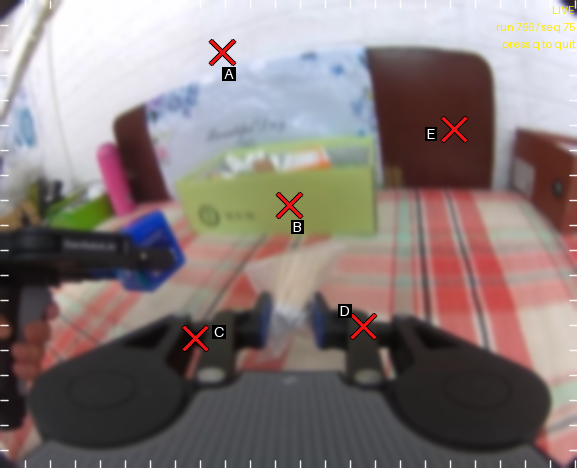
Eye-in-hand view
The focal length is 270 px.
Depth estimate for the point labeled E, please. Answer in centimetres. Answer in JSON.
{"answer_cm": 35.0}
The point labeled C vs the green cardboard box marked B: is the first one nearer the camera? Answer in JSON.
{"answer": true}
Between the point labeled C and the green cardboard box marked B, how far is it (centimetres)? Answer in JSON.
{"answer_cm": 25.7}
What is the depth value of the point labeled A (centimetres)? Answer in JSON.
{"answer_cm": 42.4}
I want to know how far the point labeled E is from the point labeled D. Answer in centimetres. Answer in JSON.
{"answer_cm": 41.2}
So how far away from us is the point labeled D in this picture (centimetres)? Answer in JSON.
{"answer_cm": 8.4}
